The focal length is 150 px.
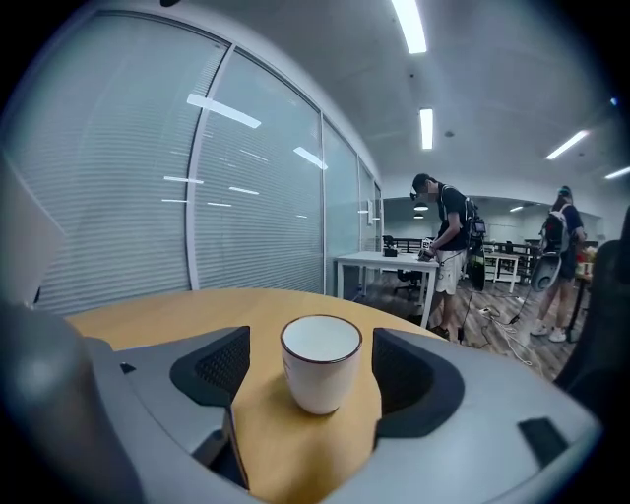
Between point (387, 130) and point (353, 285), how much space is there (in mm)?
3726

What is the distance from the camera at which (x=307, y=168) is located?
1.201 meters

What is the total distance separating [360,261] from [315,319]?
4.740ft

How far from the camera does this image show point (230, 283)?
755mm

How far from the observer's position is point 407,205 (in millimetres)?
4302

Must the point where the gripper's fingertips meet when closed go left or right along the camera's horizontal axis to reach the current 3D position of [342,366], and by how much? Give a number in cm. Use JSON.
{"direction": "right", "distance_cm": 3.1}

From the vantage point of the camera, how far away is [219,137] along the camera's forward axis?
0.592m

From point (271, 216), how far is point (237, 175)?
325mm

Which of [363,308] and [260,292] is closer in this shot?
[363,308]

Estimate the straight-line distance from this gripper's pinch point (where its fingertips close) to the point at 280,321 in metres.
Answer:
0.268

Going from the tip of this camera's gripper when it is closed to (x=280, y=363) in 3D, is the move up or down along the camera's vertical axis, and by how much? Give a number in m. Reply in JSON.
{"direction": "down", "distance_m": 0.117}

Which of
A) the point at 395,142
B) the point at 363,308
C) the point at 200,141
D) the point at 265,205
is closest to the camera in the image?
the point at 363,308

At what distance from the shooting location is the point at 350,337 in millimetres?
133

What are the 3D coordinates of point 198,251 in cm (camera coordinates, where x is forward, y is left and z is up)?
(60.8, 54.3, 2.2)

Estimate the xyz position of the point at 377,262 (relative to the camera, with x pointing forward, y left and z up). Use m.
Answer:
(1.409, -0.649, -0.063)

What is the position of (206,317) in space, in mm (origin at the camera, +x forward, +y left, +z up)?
(327, 279, -162)

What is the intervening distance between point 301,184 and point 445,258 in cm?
142.8

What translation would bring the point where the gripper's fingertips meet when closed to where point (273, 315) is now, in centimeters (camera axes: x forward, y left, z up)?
(26.4, 9.6, -10.4)

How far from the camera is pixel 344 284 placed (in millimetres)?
1922

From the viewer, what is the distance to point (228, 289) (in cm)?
56.9

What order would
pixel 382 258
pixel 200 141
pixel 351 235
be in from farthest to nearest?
pixel 351 235 → pixel 382 258 → pixel 200 141

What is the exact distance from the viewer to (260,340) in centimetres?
26.3

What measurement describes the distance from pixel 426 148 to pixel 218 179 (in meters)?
3.913

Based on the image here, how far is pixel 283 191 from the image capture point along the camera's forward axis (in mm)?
1016

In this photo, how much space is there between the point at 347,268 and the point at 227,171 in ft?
5.700

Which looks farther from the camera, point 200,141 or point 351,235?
point 351,235

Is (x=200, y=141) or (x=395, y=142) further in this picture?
(x=395, y=142)
